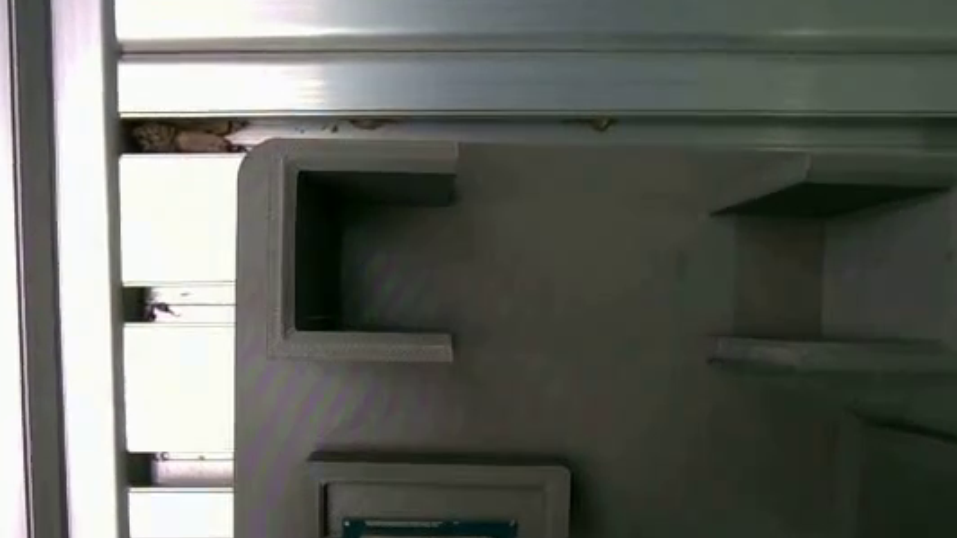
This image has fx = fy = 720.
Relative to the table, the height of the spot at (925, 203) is 4 centimetres.
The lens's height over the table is 17 centimetres.
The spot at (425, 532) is 2 centimetres above the table.
